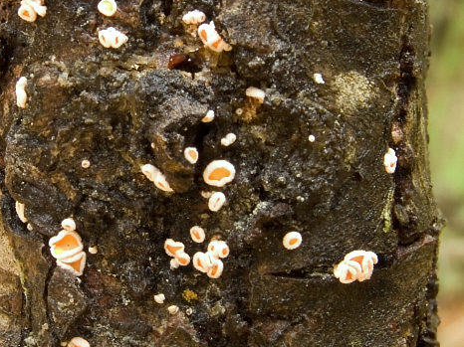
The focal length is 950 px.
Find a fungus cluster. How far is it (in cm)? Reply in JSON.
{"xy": [68, 249], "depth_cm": 18.2}
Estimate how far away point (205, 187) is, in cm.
17.8
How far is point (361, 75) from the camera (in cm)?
17.8
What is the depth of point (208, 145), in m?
0.18
